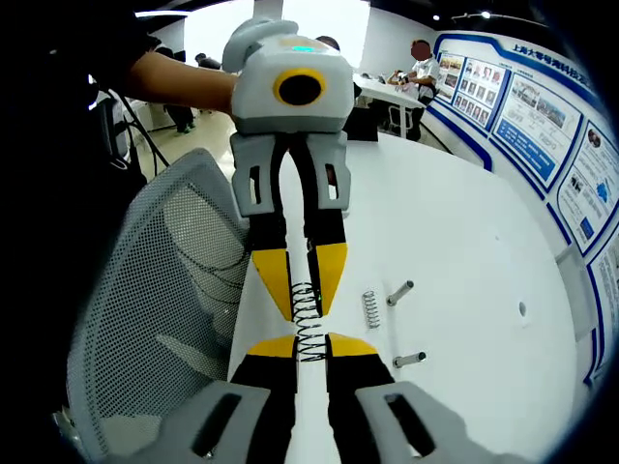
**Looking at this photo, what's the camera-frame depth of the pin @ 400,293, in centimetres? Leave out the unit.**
24.2

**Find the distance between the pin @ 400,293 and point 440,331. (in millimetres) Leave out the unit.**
107

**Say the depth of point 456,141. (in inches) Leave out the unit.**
97.4

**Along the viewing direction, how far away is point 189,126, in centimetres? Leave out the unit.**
233.2

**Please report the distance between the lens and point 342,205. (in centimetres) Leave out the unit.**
13.2

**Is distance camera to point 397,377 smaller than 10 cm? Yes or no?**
No

